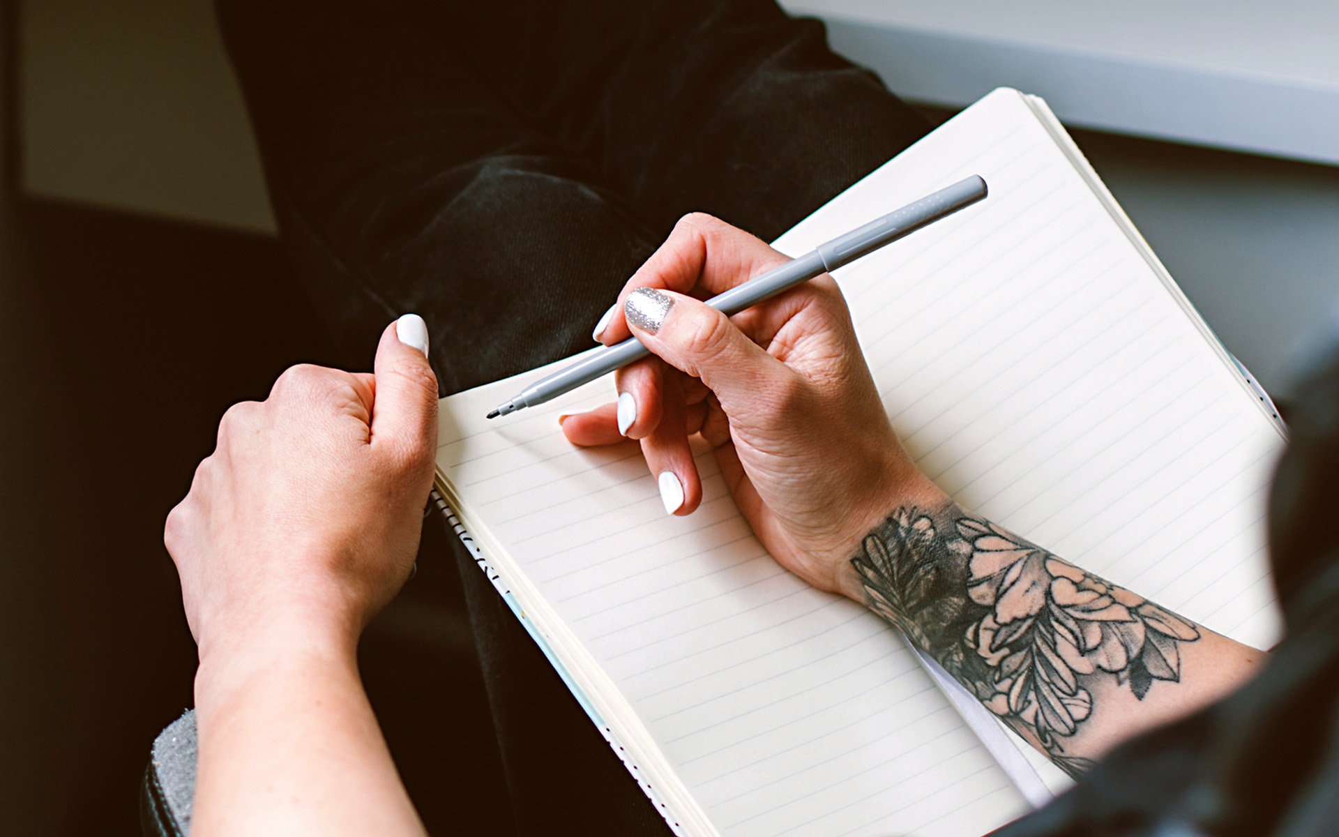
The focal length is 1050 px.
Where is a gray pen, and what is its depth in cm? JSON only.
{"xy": [766, 287], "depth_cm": 29.1}
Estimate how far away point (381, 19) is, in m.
0.43
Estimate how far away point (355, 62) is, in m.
0.42
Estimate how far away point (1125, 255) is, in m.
0.34
